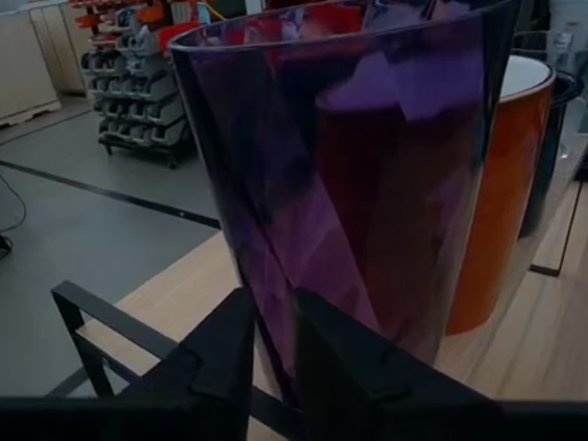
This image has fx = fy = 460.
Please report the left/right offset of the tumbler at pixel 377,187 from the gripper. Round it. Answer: Right: 2 centimeters.
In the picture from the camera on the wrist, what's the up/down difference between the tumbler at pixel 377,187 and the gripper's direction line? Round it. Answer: Up: 3 centimeters.
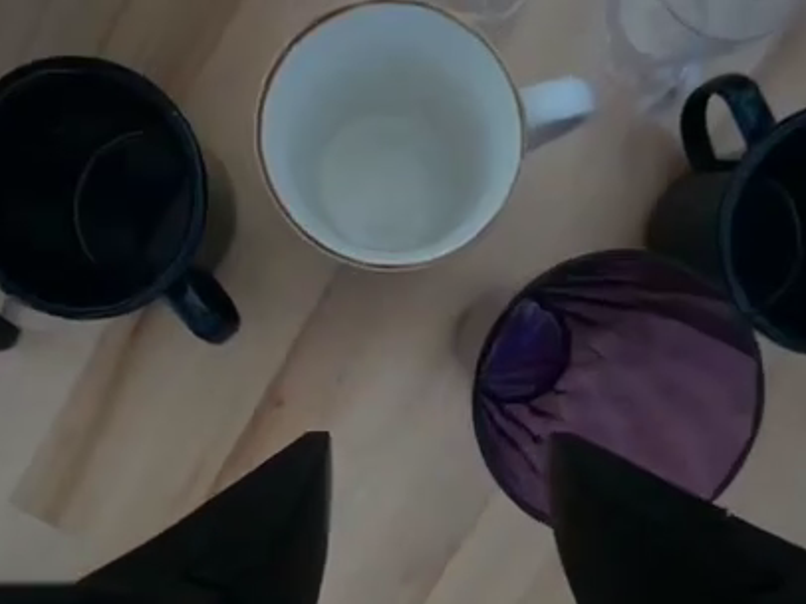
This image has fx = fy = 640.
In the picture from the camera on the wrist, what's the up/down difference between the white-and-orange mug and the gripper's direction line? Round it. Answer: Up: 5 centimeters.
